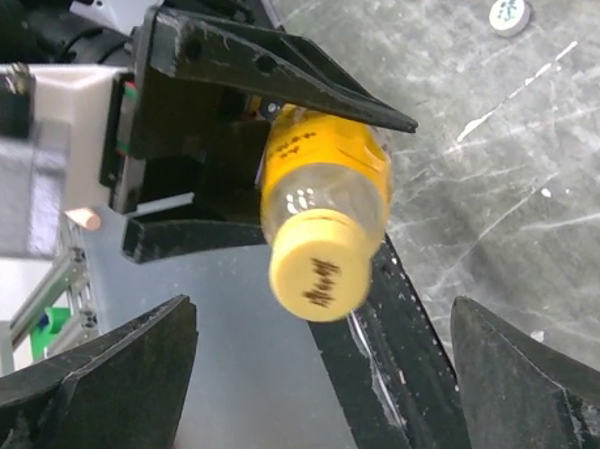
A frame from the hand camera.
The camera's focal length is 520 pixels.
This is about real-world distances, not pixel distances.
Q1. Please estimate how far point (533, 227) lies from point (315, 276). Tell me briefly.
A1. Best guess: 0.281 meters.

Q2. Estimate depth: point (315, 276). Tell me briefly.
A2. Maybe 0.150 meters.

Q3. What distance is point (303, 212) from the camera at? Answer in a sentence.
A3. Its depth is about 0.163 meters.

